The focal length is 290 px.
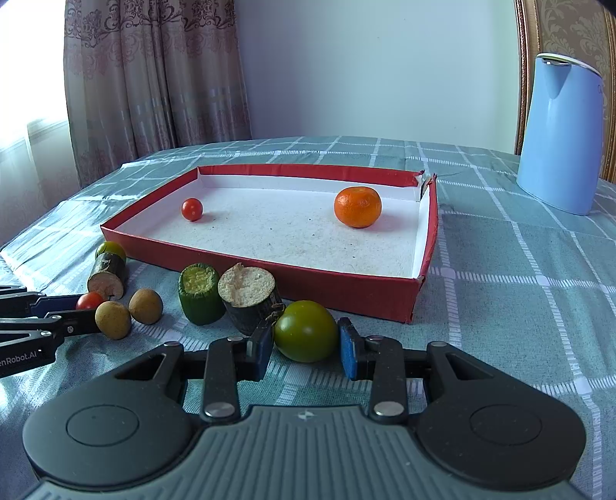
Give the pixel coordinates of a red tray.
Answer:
(238, 253)

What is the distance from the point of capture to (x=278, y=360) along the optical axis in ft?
0.507

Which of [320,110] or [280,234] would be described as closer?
[280,234]

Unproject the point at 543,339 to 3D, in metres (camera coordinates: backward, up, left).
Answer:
(-0.136, -0.055, -0.158)

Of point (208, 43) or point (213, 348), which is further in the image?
point (208, 43)

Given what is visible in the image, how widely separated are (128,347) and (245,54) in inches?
55.92

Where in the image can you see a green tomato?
(305,331)

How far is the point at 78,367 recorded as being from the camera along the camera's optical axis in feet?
0.466

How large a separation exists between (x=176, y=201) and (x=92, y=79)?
875 mm

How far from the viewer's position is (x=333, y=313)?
18.2cm

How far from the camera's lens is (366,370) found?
0.090 m

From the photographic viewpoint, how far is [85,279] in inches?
9.28

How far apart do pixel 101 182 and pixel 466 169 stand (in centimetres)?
79.2

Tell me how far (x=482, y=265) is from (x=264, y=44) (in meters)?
1.337

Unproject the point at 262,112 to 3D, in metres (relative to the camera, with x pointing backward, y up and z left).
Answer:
(-1.272, 0.705, 0.212)

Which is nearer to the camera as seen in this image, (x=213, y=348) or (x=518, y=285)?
(x=213, y=348)

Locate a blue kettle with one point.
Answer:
(560, 134)

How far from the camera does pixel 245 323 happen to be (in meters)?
0.165

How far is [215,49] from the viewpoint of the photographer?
3.385 feet

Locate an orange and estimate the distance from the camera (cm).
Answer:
(357, 207), 25.4 cm

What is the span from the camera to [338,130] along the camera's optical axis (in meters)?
1.139
